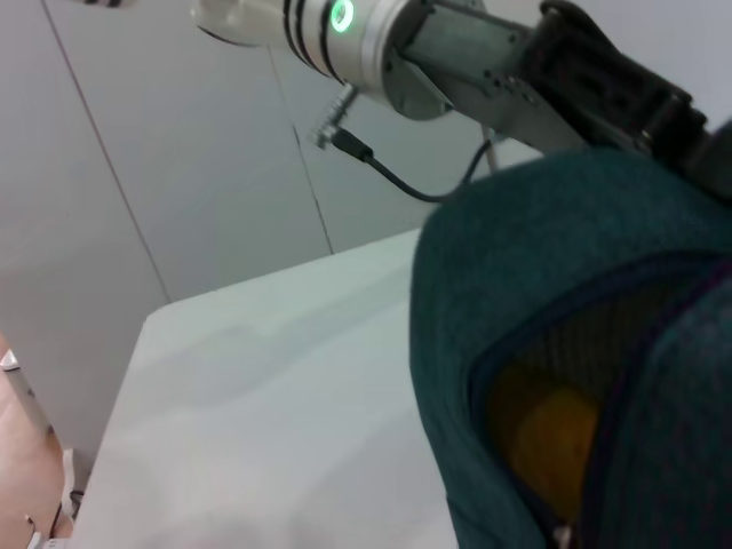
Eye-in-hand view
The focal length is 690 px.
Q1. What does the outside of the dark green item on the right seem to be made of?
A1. woven fabric

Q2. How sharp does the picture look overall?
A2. It is rather soft and blurry, without much fine detail.

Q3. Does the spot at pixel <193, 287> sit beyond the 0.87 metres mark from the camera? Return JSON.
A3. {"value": true}

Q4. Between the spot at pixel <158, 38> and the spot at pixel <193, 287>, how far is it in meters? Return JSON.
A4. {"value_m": 0.52}

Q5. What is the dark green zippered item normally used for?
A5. carrying or storing things

